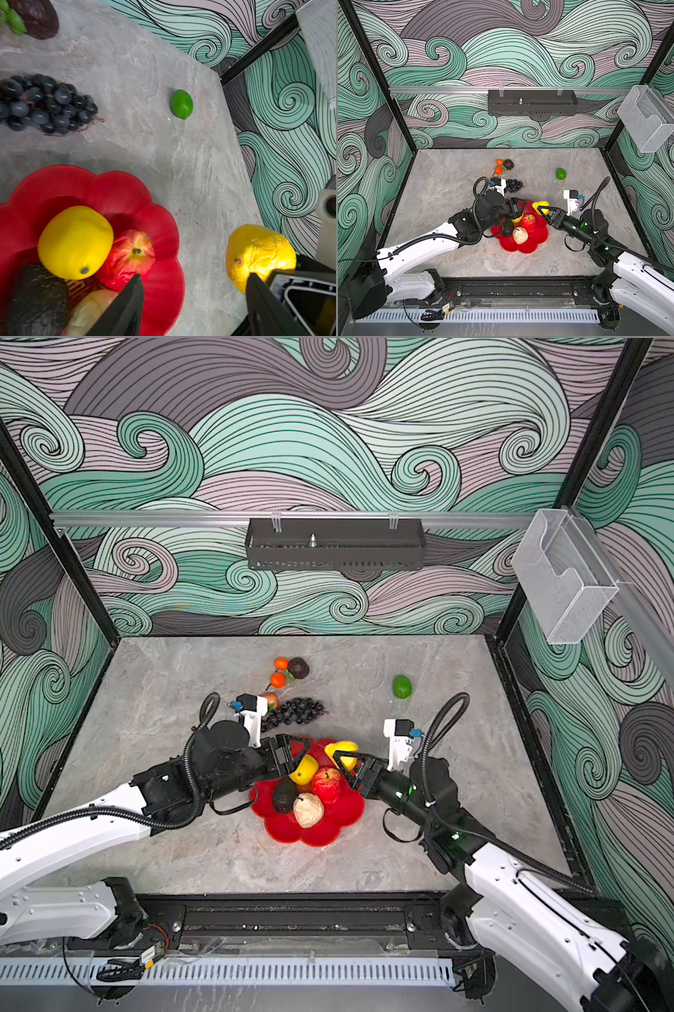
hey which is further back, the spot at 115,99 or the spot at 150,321 spot at 115,99
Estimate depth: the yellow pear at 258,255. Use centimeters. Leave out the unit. 12.6
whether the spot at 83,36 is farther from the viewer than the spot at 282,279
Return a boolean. true
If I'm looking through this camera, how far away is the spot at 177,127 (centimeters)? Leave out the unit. 46.9
